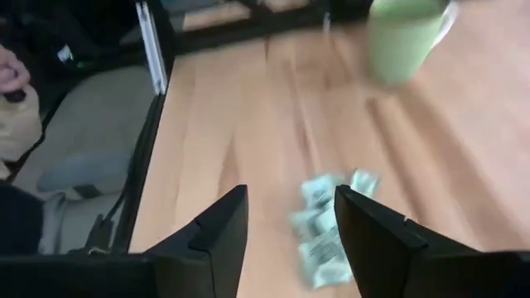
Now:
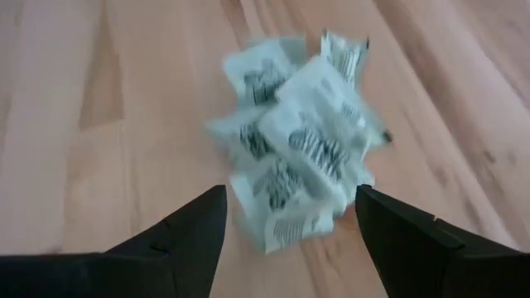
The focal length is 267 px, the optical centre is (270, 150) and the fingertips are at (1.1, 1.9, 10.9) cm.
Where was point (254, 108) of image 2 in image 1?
[315, 210]
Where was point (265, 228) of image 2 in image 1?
[315, 273]
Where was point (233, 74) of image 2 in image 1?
[306, 192]
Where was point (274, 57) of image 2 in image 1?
[327, 185]
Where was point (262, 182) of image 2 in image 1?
[315, 249]
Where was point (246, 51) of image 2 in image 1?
[313, 180]
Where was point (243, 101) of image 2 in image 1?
[312, 209]
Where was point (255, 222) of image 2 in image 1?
[309, 270]
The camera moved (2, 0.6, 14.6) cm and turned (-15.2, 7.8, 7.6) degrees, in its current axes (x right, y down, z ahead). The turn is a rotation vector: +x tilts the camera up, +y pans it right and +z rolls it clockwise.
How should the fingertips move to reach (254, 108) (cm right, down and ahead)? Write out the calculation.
Same point in image 1: (315, 210)
Lens distortion: small
Without the rotation = (315, 210) rotated by (15.2, -7.8, -7.6) degrees = (280, 134)
Shift in x = 280 - 254 = 26 px
Pixels from centre = 280 - 270 = 10 px
Depth = (focal length × move right - pixels from centre × move ahead) / shift = (267 × 2 - 10 × 14.6) / 26 = (534 - 146) / 26 = 388 / 26 = 14.9 cm
Right of the camera = (x - centre x) × depth / focal length = (254 - 270) × 14.9 / 267 = -0.9 cm
Down from the camera = (y - centre y) × depth / focal length = (108 - 150) × 14.9 / 267 = -2.3 cm
Offset = (right, down, depth) - fingertips = (-0.9, -2.3, 14.9) - (1.1, 1.9, 10.9) = (-2.0, -4.2, 4.0) cm
Would closing now pinch that exact spot? no
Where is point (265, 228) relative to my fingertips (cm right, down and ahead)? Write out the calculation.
Same point in image 1: (315, 273)
Lens distortion: small, but the point shifts too little to triangulate reliably
Depth by eye ≈ 12.7 cm
Right of the camera = (x - centre x) × depth / focal length = (265 - 270) × 12.7 / 267 = -0.2 cm
Down from the camera = (y - centre y) × depth / focal length = (228 - 150) × 12.7 / 267 = 3.7 cm
Offset = (right, down, depth) - fingertips = (-0.2, 3.7, 12.7) - (1.1, 1.9, 10.9) = (-1.3, 1.8, 1.8) cm
Would closing now pinch that exact spot? no
